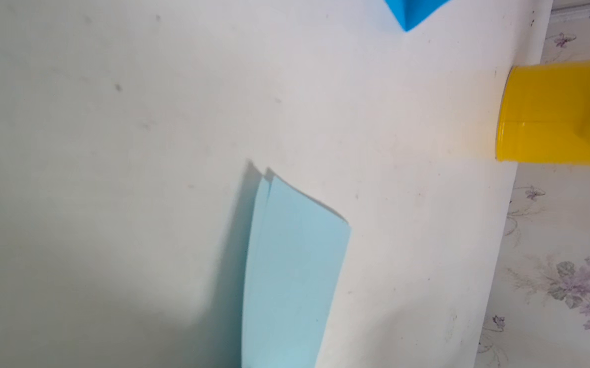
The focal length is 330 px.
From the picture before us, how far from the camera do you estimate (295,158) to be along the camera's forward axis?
0.338 feet

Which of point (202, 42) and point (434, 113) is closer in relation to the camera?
point (202, 42)

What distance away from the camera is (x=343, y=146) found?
0.411 ft

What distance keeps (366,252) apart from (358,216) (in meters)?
0.020

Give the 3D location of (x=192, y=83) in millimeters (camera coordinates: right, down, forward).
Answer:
(-22, -20, 70)

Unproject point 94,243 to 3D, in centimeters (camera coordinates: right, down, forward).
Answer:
(-3.7, 1.0, 5.7)

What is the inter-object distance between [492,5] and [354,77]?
0.215 meters

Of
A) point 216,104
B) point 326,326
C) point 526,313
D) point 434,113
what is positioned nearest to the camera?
point 216,104

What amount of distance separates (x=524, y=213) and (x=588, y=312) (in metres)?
0.172

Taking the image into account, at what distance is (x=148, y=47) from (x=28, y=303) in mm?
47

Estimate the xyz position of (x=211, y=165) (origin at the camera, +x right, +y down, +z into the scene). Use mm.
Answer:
(-20, -4, 77)

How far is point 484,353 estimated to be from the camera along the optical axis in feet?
2.176

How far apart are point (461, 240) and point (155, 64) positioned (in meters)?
0.331

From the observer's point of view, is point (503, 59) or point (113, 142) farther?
point (503, 59)

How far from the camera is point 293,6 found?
9.4 cm

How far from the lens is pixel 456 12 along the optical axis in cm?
21.1

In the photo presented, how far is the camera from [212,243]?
8.0 cm

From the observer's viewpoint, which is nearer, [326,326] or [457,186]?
[326,326]

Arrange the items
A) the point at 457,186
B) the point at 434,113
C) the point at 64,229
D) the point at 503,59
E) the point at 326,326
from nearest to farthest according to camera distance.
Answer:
the point at 64,229, the point at 326,326, the point at 434,113, the point at 457,186, the point at 503,59

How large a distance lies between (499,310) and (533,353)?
0.080 meters

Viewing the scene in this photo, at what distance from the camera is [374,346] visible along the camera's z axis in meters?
0.180

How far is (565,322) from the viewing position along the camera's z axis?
0.613 meters

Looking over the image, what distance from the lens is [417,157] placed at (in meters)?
0.192
